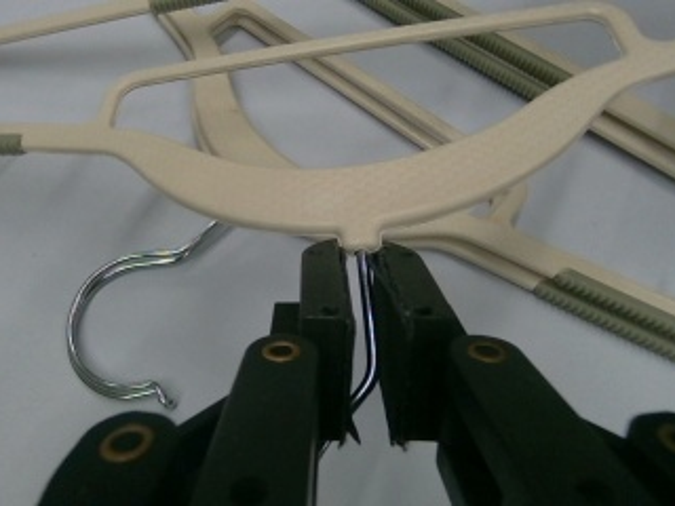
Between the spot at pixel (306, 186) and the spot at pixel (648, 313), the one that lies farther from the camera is the spot at pixel (648, 313).
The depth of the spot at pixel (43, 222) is 17 cm.
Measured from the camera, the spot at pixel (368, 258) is 9 cm away.
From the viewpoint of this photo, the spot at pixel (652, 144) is 19 cm away.
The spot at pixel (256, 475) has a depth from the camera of 5 cm.
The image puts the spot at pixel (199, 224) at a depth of 17 cm.
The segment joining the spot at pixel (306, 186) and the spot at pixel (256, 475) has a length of 6 cm.
